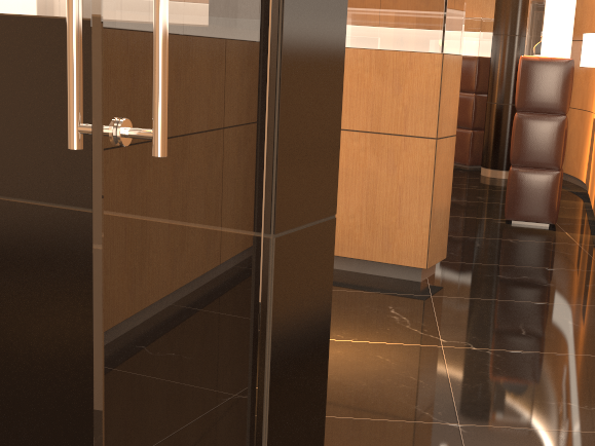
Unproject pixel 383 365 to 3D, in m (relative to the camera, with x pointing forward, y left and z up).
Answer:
(4.22, -0.40, -0.67)

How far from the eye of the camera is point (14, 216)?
2735 millimetres

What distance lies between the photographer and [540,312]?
5.22 meters

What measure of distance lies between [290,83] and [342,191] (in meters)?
3.61

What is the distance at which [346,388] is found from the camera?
390cm

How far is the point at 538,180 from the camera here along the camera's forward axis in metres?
8.00

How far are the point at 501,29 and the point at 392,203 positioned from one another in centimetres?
616

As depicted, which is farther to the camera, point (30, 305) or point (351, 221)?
point (351, 221)

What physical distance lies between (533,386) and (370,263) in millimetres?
2130

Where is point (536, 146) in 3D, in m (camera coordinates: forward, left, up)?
(7.96, -2.12, 0.68)

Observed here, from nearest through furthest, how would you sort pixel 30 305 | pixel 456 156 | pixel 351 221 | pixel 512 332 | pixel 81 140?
pixel 81 140 → pixel 30 305 → pixel 512 332 → pixel 351 221 → pixel 456 156

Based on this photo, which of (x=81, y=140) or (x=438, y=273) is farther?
(x=438, y=273)

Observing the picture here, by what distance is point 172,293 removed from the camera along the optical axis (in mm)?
1824

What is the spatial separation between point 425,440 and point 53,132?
175 centimetres

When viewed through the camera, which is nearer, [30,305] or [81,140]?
[81,140]

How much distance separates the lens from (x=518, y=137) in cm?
799

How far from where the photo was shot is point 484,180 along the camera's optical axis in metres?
11.2

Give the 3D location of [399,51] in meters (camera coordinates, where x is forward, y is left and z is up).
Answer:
(5.64, -0.63, 1.05)

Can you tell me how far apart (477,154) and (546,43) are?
4.54 meters

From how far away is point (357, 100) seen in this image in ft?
19.1

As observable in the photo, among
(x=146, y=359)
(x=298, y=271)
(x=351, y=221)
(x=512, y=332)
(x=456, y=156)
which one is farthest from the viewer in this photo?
(x=456, y=156)

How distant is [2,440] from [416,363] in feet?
6.59

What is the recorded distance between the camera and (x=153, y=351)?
5.78ft
